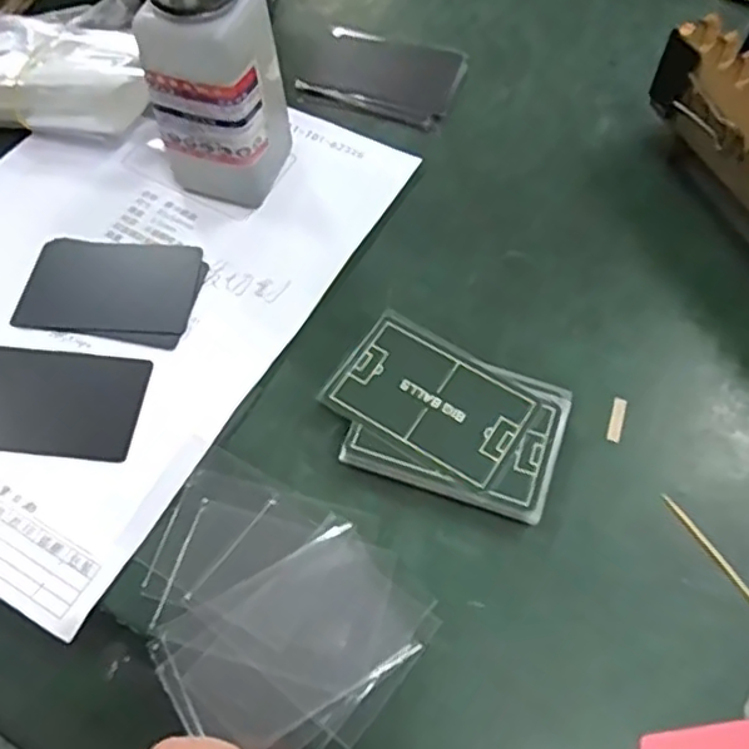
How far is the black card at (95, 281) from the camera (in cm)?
38.0
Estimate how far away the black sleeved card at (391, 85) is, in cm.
45.6
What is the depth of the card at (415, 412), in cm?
33.5
